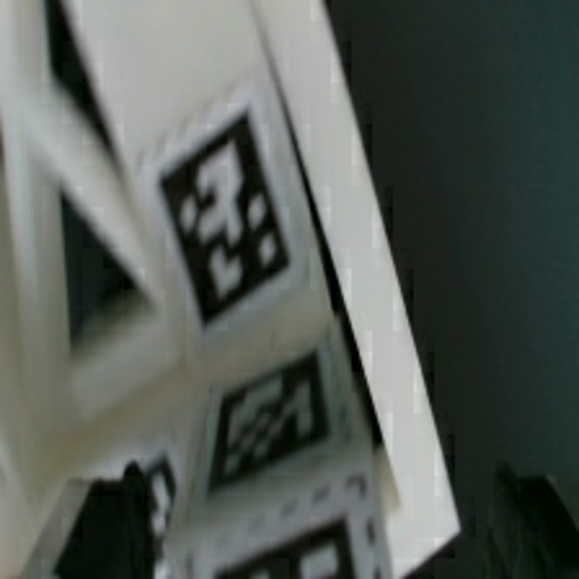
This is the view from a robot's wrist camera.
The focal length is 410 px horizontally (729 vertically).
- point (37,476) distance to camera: 9.4 cm
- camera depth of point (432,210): 18.4 cm
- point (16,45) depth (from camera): 8.3 cm
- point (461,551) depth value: 21.8 cm
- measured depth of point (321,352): 8.5 cm
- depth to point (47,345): 9.7 cm
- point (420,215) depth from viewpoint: 18.4 cm
